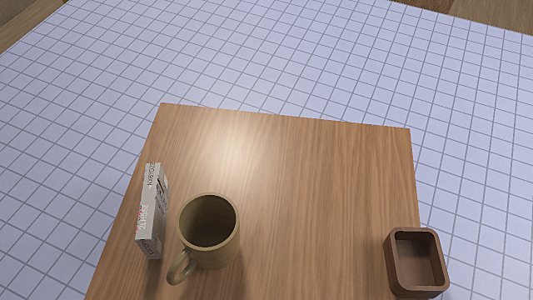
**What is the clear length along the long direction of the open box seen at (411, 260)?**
3 inches.

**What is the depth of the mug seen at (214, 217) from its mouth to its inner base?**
3 inches.

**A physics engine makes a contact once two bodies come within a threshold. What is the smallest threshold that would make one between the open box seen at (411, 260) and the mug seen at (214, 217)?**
8 inches.

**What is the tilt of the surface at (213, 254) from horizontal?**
89°.

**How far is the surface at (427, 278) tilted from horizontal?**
0°.

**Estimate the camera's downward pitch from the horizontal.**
55°.

